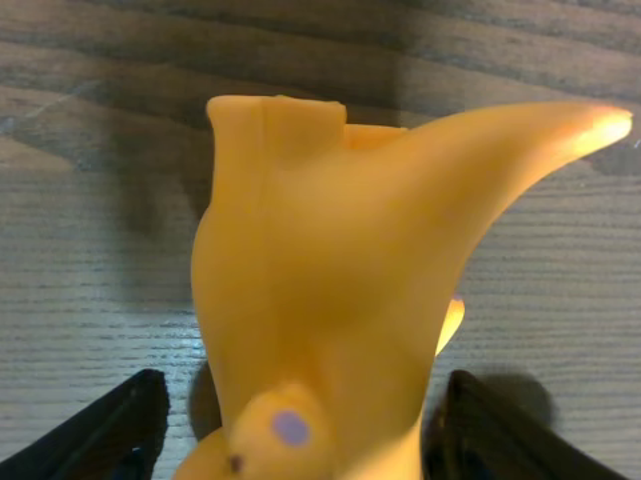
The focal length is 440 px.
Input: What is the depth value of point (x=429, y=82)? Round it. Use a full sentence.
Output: The distance from the camera to point (x=429, y=82) is 0.13 meters.
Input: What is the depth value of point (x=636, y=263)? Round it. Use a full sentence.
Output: The distance from the camera to point (x=636, y=263) is 0.15 meters.
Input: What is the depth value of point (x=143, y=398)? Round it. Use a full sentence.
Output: The distance from the camera to point (x=143, y=398) is 0.08 meters.
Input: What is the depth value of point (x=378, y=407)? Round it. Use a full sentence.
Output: The distance from the camera to point (x=378, y=407) is 0.08 meters.
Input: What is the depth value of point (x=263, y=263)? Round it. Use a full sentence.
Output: The distance from the camera to point (x=263, y=263) is 0.08 meters.
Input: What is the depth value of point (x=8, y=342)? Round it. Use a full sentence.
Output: The distance from the camera to point (x=8, y=342) is 0.13 meters.
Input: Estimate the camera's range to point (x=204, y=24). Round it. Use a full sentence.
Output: The camera sees point (x=204, y=24) at a depth of 0.12 meters.
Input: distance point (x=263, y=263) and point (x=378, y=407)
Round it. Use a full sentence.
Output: The 3D distance between point (x=263, y=263) and point (x=378, y=407) comes to 0.03 meters.
